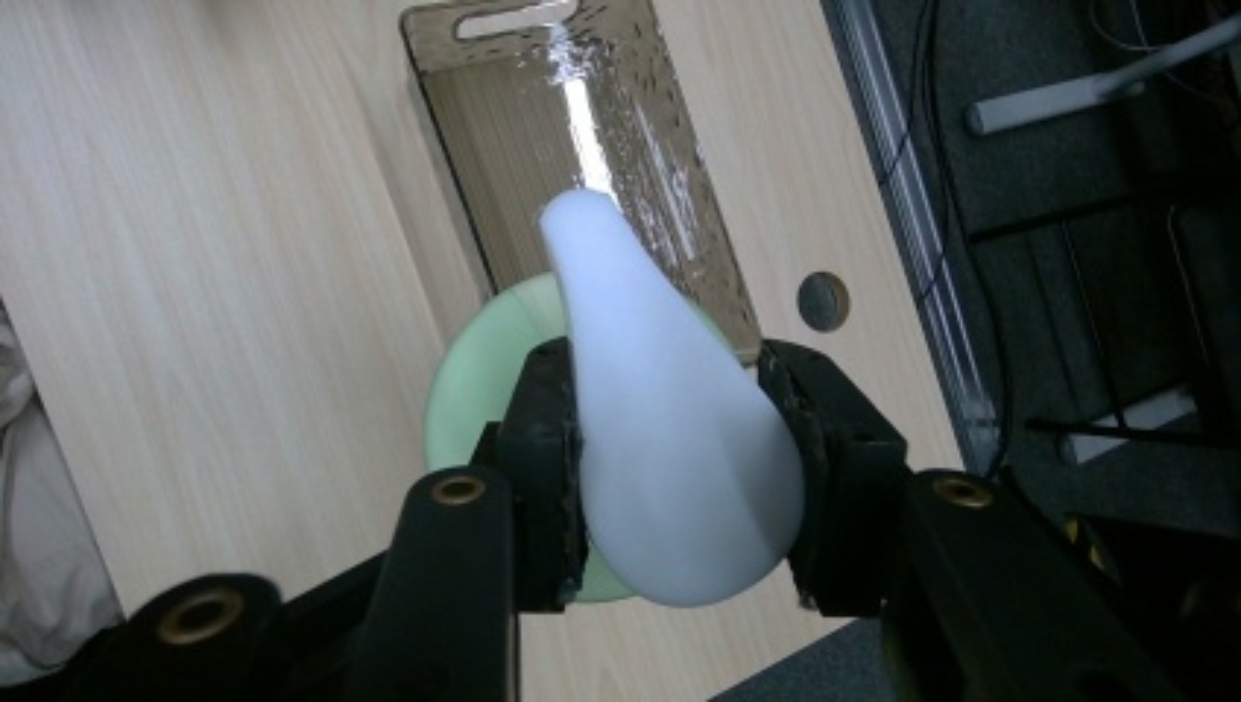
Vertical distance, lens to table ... 443 millimetres
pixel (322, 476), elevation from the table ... 0 millimetres
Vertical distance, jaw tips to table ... 337 millimetres
